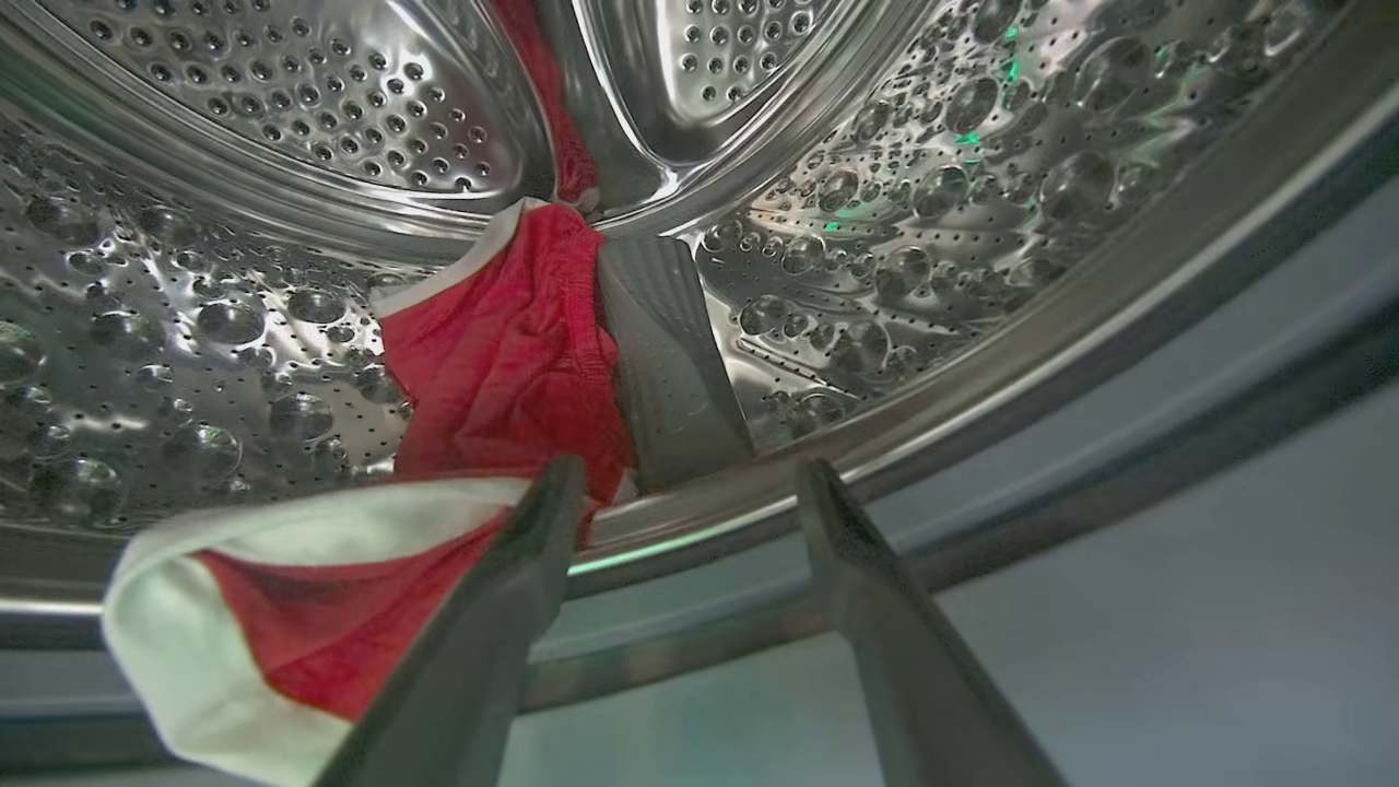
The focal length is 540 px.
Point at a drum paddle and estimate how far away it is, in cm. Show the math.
Location: (667, 360)
Endpoints: (619, 365), (715, 343)
Size in pixels = sqrt((715 - 619)**2 + (365 - 343)**2) = 98 px
Real size ~ 5.2 cm
Distance = focal length * real size / size in pixels = 540 * 5.2 / 98 = 28.7 cm
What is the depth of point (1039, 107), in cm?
23.3
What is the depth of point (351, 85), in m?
0.26
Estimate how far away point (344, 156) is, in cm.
28.6
